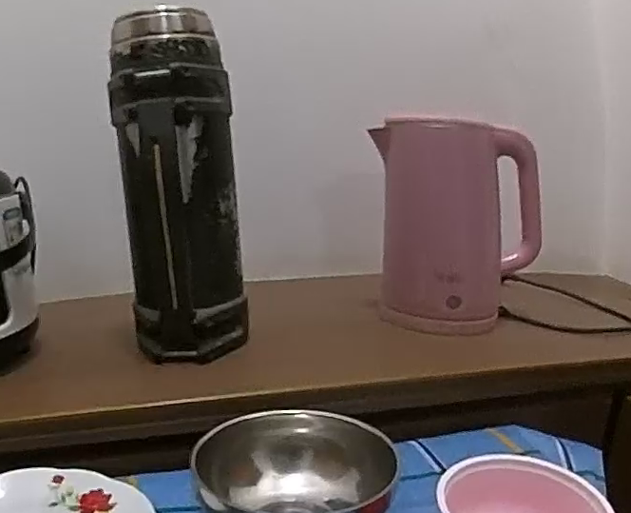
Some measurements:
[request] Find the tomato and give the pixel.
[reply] This image doesn't seem to have a tomato in it.
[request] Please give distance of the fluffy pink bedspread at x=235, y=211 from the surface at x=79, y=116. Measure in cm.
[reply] I don't see a fluffy pink bedspread.
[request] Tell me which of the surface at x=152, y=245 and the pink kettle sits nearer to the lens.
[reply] The surface at x=152, y=245 sits closer.
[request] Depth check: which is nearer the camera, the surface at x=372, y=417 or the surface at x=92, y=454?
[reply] I'd say the surface at x=92, y=454.
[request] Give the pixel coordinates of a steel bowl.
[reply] x=296, y=488
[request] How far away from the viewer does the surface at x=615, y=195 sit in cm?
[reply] That's 101.9 centimeters.
